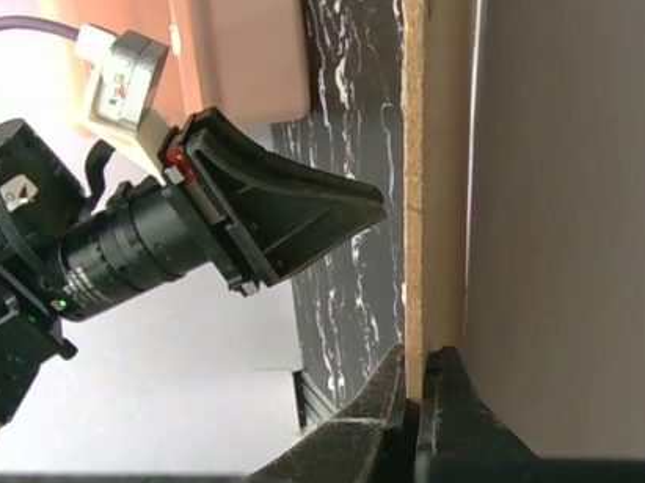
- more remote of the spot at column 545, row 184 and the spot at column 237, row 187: the spot at column 237, row 187
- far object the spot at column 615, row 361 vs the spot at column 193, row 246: the spot at column 193, row 246
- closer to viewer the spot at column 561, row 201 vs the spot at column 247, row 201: the spot at column 561, row 201
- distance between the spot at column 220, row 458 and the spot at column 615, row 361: 0.707 m
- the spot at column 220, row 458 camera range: 0.916 m
